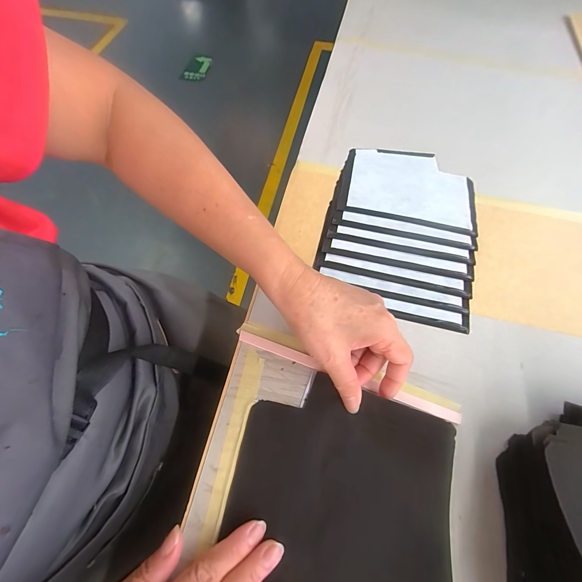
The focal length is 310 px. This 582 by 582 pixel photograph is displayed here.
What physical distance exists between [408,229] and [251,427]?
279 mm

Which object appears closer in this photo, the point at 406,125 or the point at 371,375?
the point at 371,375

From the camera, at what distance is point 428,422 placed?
0.838 ft

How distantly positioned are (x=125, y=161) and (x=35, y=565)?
1.050 ft

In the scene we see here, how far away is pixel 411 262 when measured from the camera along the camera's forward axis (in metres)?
0.352

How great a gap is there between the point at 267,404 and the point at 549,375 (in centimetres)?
26.9

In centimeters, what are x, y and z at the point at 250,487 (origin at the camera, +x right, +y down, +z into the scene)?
(-3.3, 15.7, 24.6)

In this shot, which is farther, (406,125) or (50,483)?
(406,125)

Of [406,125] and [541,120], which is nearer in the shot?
[541,120]

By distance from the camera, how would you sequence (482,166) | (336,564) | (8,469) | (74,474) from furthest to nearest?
(482,166), (74,474), (336,564), (8,469)

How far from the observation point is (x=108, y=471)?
10.64 inches

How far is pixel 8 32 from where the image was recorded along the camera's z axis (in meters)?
0.174

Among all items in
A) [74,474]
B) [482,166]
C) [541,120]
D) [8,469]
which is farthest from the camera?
[482,166]

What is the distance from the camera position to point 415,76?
1.981 ft

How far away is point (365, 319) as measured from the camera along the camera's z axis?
23.5 centimetres

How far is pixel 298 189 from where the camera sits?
0.406 metres

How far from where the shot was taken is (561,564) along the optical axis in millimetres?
203

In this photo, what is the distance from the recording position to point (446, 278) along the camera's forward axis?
34.2 cm

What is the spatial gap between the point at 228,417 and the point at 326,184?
303mm

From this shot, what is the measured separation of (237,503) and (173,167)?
26.8cm

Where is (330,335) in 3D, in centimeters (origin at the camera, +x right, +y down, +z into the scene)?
(3.1, 3.4, 23.5)

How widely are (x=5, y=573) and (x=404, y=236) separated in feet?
1.467

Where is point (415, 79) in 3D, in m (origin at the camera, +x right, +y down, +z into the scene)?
(0.247, -0.418, 0.608)
